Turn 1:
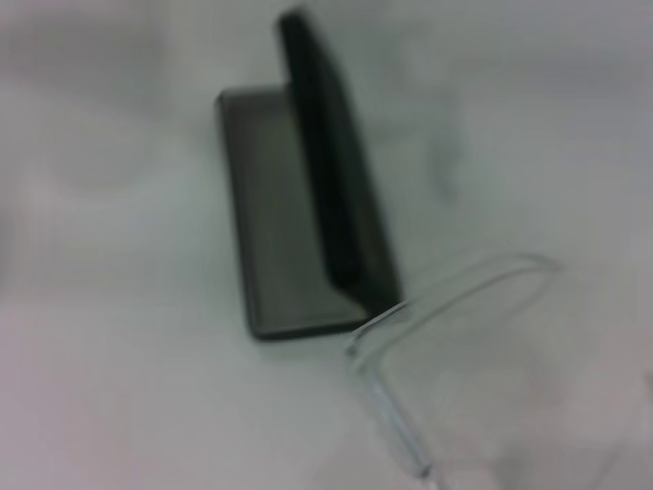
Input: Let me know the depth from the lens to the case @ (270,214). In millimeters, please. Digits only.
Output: 363
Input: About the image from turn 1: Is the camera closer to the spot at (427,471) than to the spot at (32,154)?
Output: yes
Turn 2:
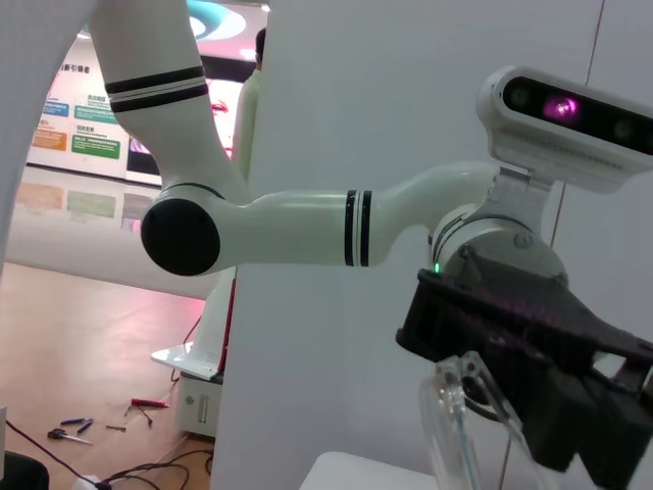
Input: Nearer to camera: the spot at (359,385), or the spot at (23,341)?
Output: spot at (359,385)
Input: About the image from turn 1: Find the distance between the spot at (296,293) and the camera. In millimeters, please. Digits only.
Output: 343
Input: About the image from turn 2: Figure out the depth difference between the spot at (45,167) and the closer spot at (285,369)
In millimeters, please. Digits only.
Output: 4882
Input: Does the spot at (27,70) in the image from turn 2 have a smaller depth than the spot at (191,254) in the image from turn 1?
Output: yes
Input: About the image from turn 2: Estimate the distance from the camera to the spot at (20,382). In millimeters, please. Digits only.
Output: 2492
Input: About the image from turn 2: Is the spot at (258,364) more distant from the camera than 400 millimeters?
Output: yes
